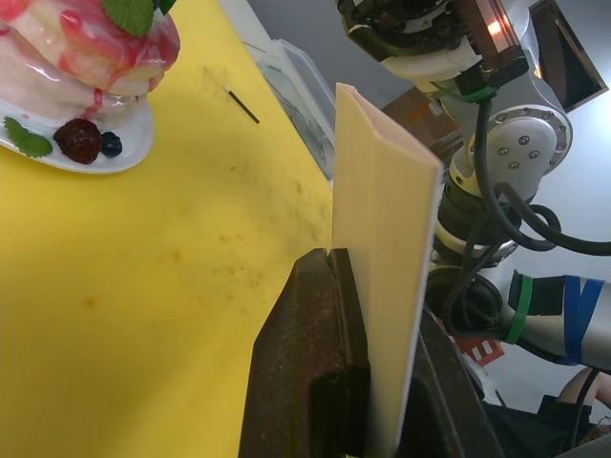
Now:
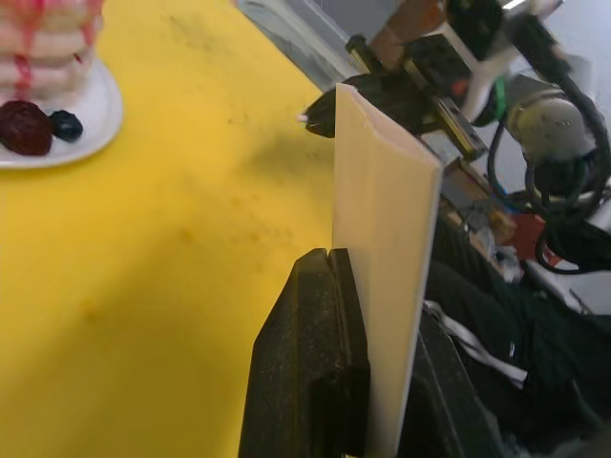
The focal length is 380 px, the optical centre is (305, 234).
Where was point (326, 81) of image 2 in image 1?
[318, 149]
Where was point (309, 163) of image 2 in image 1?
[290, 218]
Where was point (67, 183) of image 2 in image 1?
[94, 189]
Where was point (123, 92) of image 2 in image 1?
[153, 123]
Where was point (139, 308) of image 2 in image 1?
[128, 308]
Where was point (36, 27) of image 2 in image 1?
[122, 74]
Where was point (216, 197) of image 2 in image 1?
[207, 230]
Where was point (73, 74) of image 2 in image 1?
[129, 108]
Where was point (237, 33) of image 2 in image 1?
[254, 92]
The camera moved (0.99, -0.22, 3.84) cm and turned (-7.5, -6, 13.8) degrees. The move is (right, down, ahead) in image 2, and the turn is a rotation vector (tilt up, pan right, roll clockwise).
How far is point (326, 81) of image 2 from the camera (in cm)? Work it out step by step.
Same point in image 1: (318, 149)
Lens distortion: small
With the camera's turn undone = (318, 149) rotated by (7.5, 6, -13.8) degrees = (331, 89)
Shift in y = 89 - 81 = 8 px, too small to triangulate
Depth by eye ≈ 46.9 cm
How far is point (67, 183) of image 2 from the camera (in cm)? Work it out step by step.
Same point in image 1: (94, 189)
Lens distortion: small
With the camera's turn undone = (94, 189) rotated by (7.5, 6, -13.8) degrees = (130, 187)
Shift in x = 130 - 67 = 63 px
Pixels from centre = 130 - 305 = -175 px
Depth = (focal length × move right - pixels from centre × move ahead) / shift = (380 × 0.99 - (-175) × 3.84) / 63 = (376.2 - (-672)) / 63 = 1048.2 / 63 = 16.6 cm
